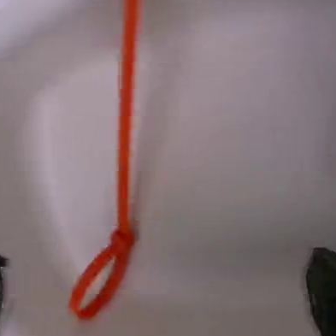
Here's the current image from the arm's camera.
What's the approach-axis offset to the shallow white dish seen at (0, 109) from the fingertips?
around 8.0 cm

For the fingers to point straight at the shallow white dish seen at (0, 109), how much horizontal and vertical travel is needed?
7.4 cm to the left and 2.0 cm up

